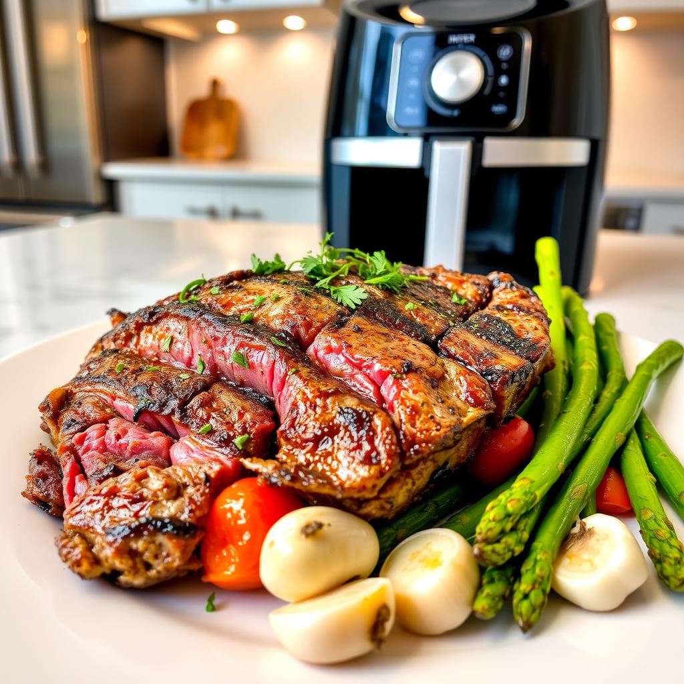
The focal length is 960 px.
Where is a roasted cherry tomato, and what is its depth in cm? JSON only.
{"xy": [241, 531], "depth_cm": 29.1}
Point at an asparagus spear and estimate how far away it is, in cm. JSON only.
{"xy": [554, 440], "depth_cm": 33.2}
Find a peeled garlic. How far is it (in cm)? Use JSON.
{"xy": [336, 622], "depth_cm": 25.9}
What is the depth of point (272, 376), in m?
0.326
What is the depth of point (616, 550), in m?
0.287
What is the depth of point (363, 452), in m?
0.293
